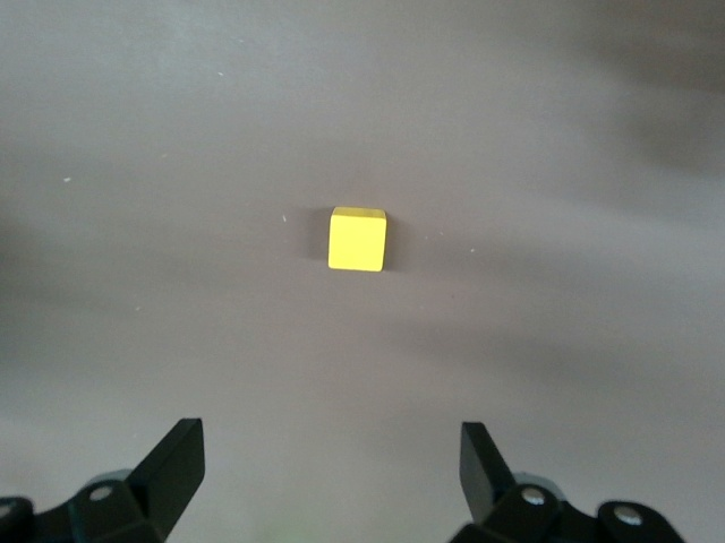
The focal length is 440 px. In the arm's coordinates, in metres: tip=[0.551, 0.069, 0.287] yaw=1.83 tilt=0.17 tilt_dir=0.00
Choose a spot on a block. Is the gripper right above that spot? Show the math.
Block: pixel (357, 240)
Spot straight below the gripper: (362, 263)
Offset right in the picture ≈ -0.005 m
Offset up in the picture ≈ 0.022 m
Picture right, in the arm's axes = (cos(yaw), sin(yaw)) = (cos(1.83), sin(1.83)) = (-0.256, 0.967)
Picture up, in the arm's axes = (-sin(yaw), cos(yaw)) = (-0.967, -0.256)
Move = offset right × picture right + offset up × picture up = -0.005 × (-0.256, 0.967) + 0.022 × (-0.967, -0.256) = (-0.020, -0.010) m
Target = tip + move = (0.551, 0.069) + (-0.020, -0.010) = (0.531, 0.059) m
Distance to move = √((-0.020)² + (-0.010)²) = 0.022 m
Lined up (within 0.02 m)? 0.022 ≥ 0.02, so no
